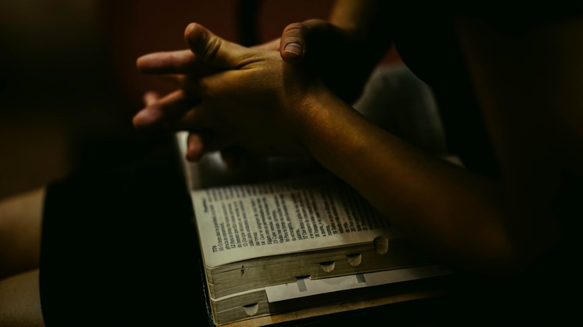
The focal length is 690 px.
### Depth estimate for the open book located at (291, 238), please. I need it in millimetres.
about 591 mm

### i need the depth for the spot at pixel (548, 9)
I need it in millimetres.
about 511 mm

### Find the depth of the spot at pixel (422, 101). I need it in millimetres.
about 776 mm

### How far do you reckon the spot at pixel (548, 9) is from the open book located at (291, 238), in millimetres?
about 273 mm

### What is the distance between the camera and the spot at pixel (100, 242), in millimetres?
about 651 mm

